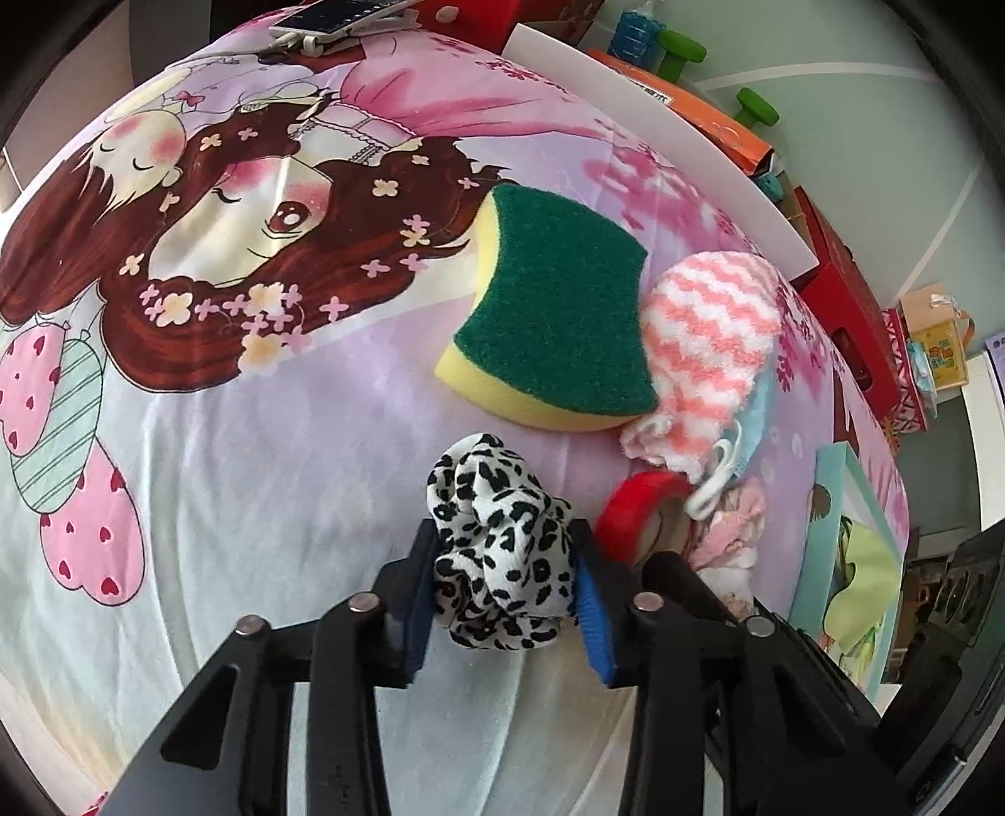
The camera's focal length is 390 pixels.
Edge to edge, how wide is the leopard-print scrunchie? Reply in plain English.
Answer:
The width of the leopard-print scrunchie is 1.4 in.
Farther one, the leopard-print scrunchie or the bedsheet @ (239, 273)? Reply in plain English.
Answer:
Comparing the bedsheet and the leopard-print scrunchie, the more distant object is the bedsheet.
